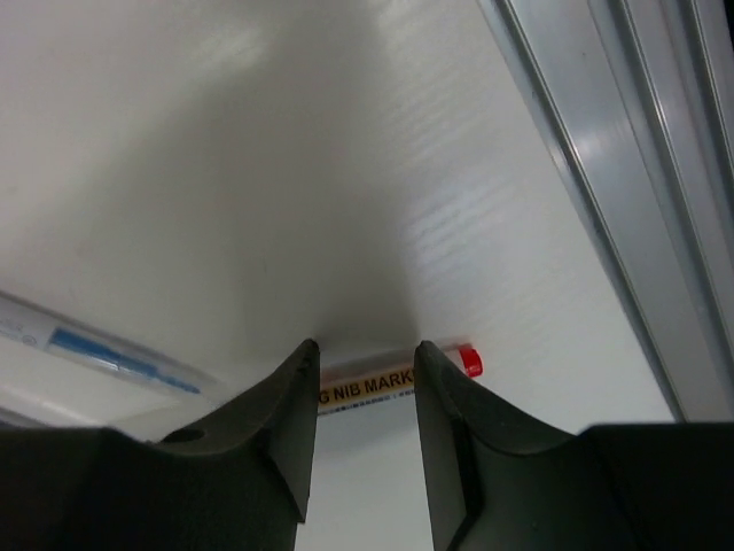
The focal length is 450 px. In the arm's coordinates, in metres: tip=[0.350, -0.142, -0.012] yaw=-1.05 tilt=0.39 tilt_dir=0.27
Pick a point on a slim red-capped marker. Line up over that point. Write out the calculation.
Slim red-capped marker: at (367, 383)
Where the gripper would land: (365, 344)
Error right in the picture ≈ 0.000 m
Error up in the picture ≈ -0.016 m
Picture right, in the arm's axes = (cos(yaw), sin(yaw)) = (cos(-1.05), sin(-1.05)) = (0.498, -0.867)
Picture up, in the arm's axes = (-sin(yaw), cos(yaw)) = (0.867, 0.498)
Move = error right × picture right + error up × picture up = 0.000 × (0.498, -0.867) + (-0.016) × (0.867, 0.498) = (-0.014, -0.008) m
New position = tip + move = (0.350, -0.142) + (-0.014, -0.008) = (0.336, -0.150) m
Distance to move = √((-0.014)² + (-0.008)²) = 0.016 m
Lined up to begin with (within 0.02 m)? 0.016 < 0.02, so yes
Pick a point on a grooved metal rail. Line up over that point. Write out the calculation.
Grooved metal rail: at (642, 171)
Where the gripper would land: (365, 344)
Error right in the picture ≈ 0.089 m
Error up in the picture ≈ 0.053 m
Picture right, in the arm's axes = (cos(yaw), sin(yaw)) = (cos(-1.05), sin(-1.05)) = (0.498, -0.867)
Picture up, in the arm's axes = (-sin(yaw), cos(yaw)) = (0.867, 0.498)
Move = error right × picture right + error up × picture up = 0.089 × (0.498, -0.867) + 0.053 × (0.867, 0.498) = (0.090, -0.051) m
New position = tip + move = (0.350, -0.142) + (0.090, -0.051) = (0.440, -0.193) m
Distance to move = √(0.090² + (-0.051)²) = 0.103 m
Lined up to begin with (within 0.02 m)? 0.103 ≥ 0.02, so no
